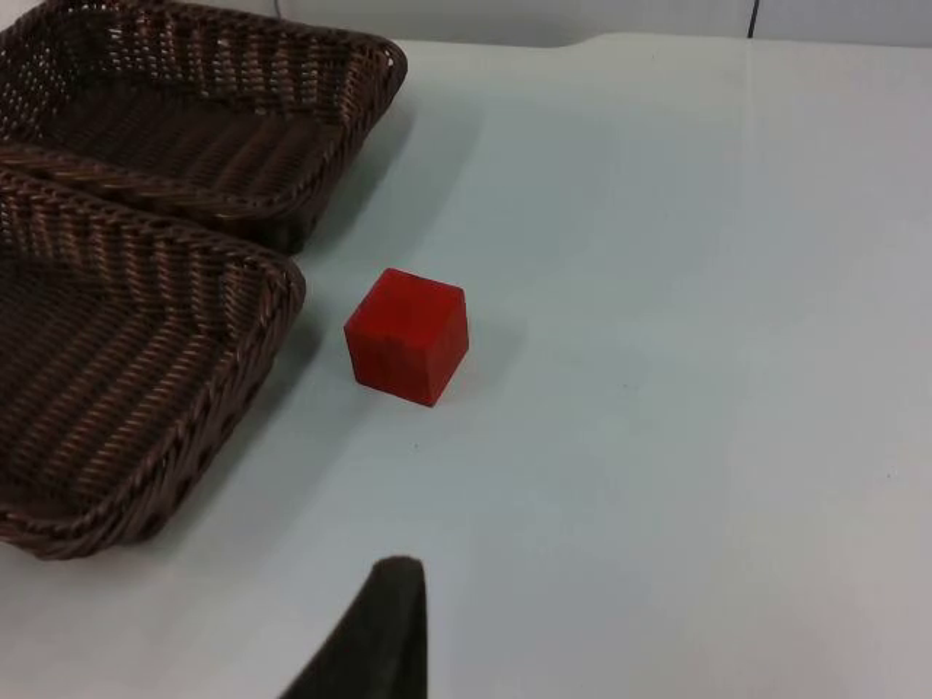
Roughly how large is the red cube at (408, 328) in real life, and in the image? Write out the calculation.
True size: about 6.6 cm
Edges: (387, 392), (425, 279)
Size in pixels = sqrt((425 - 387)^2 + (392 - 279)^2) = 119 px
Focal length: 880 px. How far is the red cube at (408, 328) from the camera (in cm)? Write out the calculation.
Depth = focal length * true size / size in pixels = 880 * 6.6 / 119 = 48.8 cm
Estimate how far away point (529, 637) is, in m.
0.40
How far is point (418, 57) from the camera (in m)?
0.72
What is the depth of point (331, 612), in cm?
41.5
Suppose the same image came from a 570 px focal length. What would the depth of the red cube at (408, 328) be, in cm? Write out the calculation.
Depth = focal length * true size / size in pixels = 570 * 6.6 / 119 = 31.6 cm
